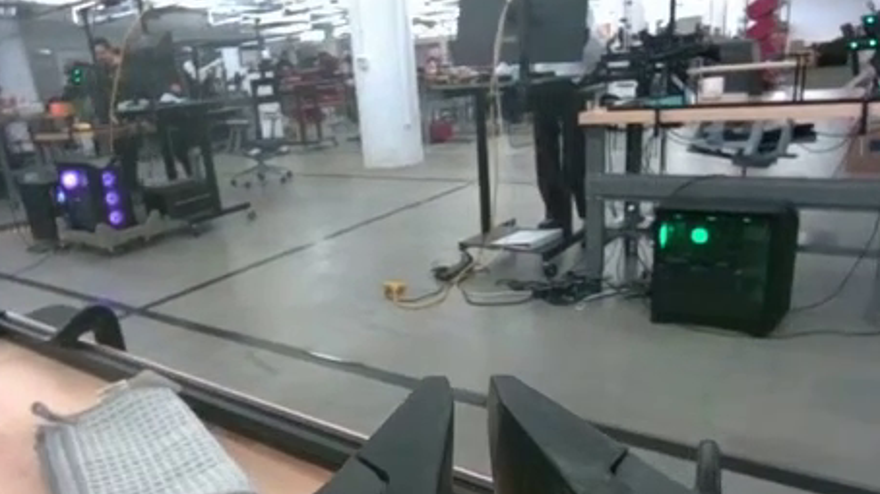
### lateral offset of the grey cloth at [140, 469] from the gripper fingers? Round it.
left: 0.18 m

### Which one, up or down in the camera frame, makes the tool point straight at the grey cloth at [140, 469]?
down

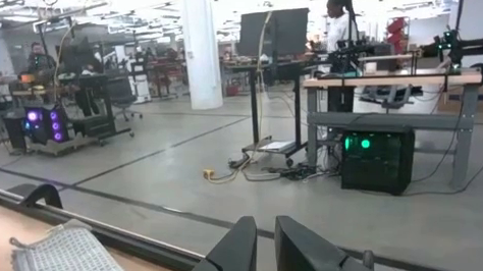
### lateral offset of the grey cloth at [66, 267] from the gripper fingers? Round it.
left: 0.21 m

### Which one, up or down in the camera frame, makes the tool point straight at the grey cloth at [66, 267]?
down

